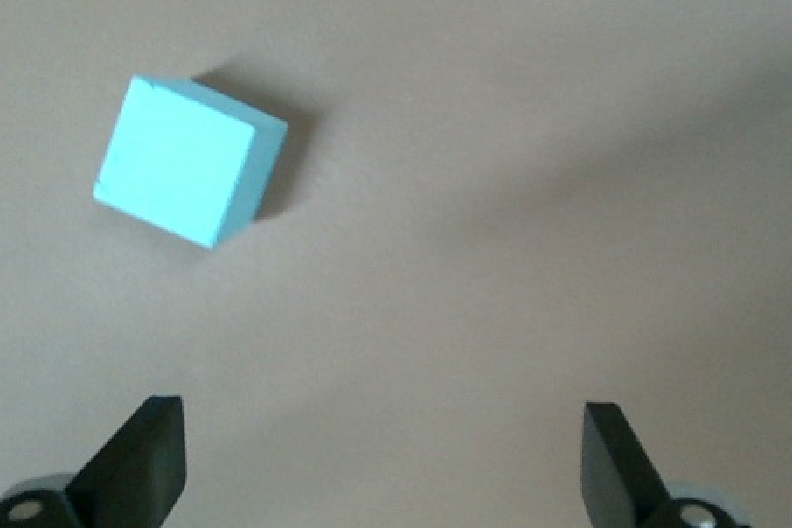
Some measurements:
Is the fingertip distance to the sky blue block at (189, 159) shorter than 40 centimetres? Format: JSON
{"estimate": true}
